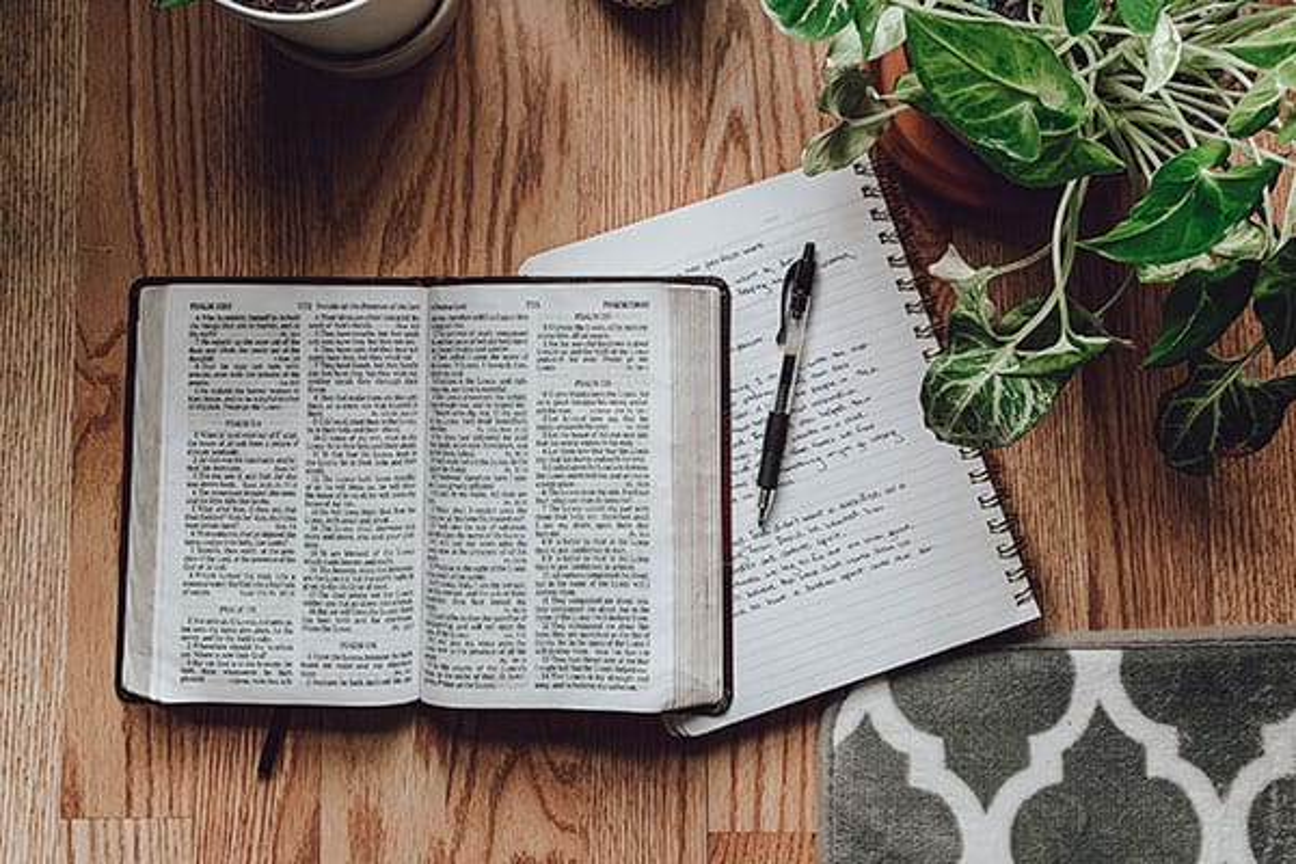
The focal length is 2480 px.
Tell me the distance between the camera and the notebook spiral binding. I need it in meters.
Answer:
The estimated depth of the notebook spiral binding from the camera is 1.23 meters.
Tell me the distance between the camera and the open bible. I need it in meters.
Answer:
The estimated depth of the open bible from the camera is 1.23 meters.
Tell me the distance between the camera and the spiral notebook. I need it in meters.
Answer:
The estimated depth of the spiral notebook from the camera is 1.23 meters.
